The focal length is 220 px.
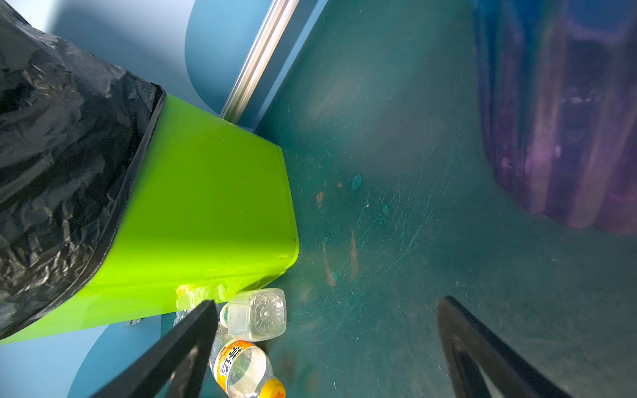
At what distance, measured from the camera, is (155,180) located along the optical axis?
23.9 centimetres

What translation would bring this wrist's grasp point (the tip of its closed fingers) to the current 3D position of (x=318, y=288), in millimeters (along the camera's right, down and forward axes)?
(-1, 82, 207)

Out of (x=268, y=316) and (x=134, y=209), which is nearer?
(x=134, y=209)

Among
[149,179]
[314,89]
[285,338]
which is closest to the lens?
[149,179]

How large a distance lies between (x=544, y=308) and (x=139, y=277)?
336mm

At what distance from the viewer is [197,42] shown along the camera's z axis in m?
0.402

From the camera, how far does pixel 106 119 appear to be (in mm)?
214

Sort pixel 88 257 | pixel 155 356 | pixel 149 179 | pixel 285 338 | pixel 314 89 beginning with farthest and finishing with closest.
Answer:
pixel 314 89
pixel 285 338
pixel 149 179
pixel 88 257
pixel 155 356

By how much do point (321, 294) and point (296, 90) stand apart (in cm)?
35.2

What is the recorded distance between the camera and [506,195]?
0.181 metres

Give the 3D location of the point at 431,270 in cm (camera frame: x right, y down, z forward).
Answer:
(10.3, 7.6, 20.8)

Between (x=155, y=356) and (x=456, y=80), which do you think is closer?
(x=155, y=356)

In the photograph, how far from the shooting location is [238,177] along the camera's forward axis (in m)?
0.324

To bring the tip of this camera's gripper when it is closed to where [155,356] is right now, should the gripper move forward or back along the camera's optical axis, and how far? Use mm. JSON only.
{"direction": "back", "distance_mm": 29}

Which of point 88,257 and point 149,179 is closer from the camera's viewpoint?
point 88,257

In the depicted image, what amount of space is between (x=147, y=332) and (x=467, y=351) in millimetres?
1037

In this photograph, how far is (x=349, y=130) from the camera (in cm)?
32.1

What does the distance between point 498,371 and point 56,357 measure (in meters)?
1.070

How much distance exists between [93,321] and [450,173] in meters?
0.437

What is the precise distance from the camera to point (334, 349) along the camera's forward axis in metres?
0.266

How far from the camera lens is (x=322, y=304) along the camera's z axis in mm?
291

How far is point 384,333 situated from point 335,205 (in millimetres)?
149

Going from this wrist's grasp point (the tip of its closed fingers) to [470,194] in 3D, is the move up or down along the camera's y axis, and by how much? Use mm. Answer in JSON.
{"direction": "up", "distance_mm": 41}

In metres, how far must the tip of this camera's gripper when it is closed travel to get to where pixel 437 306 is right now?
0.157

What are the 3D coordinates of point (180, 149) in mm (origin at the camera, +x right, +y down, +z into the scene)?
(-175, -39, 280)

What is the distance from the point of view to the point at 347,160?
312 millimetres

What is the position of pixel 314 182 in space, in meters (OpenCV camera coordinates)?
(-0.010, -0.001, 0.354)
